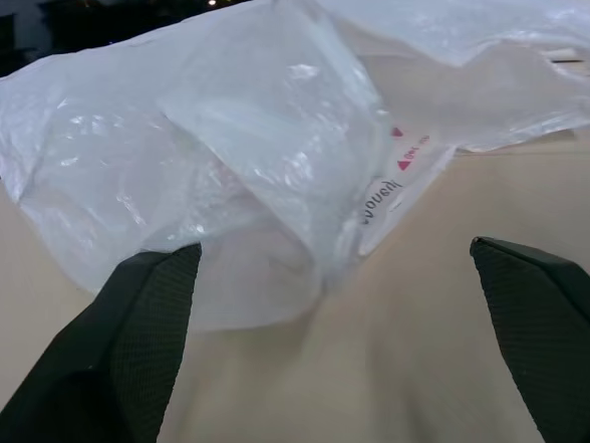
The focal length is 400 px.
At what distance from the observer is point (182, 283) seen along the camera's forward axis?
0.087m

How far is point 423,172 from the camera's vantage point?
10.49 inches

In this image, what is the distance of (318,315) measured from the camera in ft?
0.561

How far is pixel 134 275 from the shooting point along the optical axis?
0.237 feet

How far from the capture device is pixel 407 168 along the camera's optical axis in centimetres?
27.2

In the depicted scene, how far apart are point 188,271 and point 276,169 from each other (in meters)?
0.033

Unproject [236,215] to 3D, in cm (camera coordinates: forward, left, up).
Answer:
(10.9, 1.6, 0.2)

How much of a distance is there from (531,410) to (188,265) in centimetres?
7.8

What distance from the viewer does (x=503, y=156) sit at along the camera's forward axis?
0.906 ft

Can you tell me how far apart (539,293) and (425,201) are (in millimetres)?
175

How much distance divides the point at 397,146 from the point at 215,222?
0.220 meters

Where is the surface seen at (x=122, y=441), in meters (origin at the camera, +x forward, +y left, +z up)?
(0.062, 0.027, -0.035)

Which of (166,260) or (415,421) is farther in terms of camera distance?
(415,421)

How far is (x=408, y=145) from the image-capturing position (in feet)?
0.973

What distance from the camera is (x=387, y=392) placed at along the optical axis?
14.0 cm

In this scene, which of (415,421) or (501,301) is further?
(415,421)

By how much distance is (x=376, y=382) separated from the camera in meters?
0.144

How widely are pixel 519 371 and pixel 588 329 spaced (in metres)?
0.025

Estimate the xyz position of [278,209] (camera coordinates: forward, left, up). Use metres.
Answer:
(0.098, 0.004, 0.003)

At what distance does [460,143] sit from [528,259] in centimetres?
23.7
